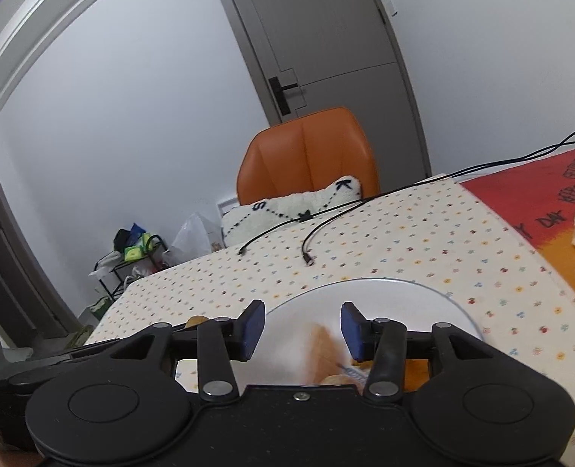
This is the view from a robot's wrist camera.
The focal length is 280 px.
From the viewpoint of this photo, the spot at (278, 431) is 4 cm away.
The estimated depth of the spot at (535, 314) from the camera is 17 cm.
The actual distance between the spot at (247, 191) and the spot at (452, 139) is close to 105 cm.
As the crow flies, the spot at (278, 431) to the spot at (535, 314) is 25 cm.
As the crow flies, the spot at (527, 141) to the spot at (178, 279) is 108 cm.
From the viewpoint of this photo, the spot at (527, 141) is 64 cm away.
